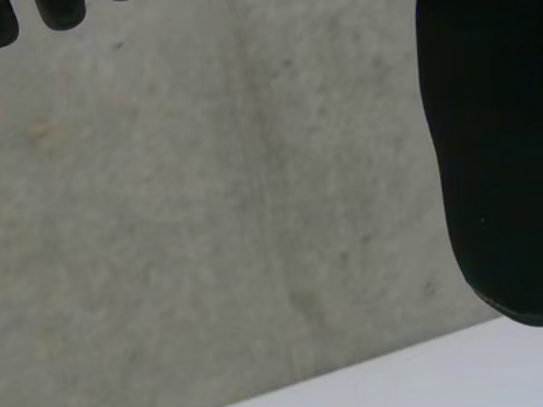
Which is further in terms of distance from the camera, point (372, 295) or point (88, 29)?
point (372, 295)

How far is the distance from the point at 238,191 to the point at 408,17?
33.9 cm

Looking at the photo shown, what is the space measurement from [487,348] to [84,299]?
53.3cm

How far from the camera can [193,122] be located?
0.680 m

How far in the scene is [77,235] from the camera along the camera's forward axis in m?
0.651

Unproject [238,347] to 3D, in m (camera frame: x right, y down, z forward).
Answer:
(-0.045, 0.193, 0.720)

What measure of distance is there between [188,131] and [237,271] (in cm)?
19.4

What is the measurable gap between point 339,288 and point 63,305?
36.6 cm

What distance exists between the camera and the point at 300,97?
716mm

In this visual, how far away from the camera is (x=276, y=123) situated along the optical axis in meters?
0.710

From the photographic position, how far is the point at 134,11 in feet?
2.126

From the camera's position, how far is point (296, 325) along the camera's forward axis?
2.427 feet

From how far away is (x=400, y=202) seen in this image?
0.768m

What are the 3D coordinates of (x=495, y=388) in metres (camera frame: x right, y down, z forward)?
(0.262, 0.217, 0.653)

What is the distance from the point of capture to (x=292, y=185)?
28.46 inches

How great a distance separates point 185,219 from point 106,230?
101 millimetres

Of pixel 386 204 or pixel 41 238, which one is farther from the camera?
pixel 386 204

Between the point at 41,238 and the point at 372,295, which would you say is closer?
the point at 41,238

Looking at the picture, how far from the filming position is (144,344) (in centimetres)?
68.5

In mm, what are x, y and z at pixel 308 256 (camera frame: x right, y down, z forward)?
(49, 71, 737)

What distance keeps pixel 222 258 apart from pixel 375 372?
257mm
